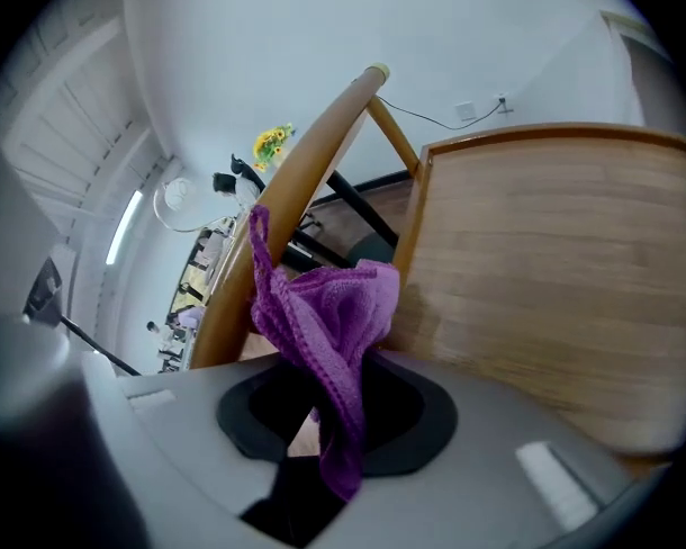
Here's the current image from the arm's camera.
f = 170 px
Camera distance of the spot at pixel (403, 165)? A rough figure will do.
It's roughly 1.00 m from the lens.

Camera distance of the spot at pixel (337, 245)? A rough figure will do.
It's roughly 1.53 m from the lens.

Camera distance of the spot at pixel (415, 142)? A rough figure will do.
It's roughly 0.79 m from the lens.

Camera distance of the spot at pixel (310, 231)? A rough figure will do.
It's roughly 1.96 m from the lens.

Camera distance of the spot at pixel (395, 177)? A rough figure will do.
It's roughly 1.11 m from the lens.

